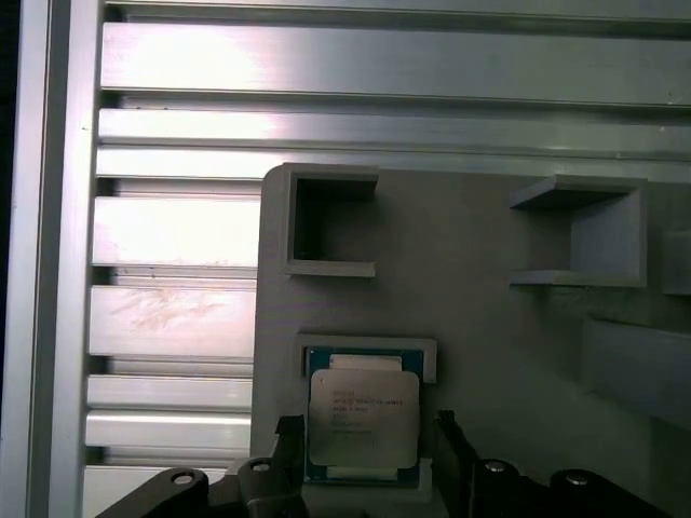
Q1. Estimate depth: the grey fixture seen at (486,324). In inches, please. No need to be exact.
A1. 7 inches.

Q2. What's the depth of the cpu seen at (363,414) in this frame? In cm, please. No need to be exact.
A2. 17 centimeters.

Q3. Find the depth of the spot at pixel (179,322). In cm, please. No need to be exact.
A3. 19 centimeters.

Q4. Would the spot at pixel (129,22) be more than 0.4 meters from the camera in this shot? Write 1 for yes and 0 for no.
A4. 0

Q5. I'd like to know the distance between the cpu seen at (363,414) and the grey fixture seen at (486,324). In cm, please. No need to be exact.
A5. 7 centimeters.

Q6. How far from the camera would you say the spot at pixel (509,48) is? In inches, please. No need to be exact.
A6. 8 inches.

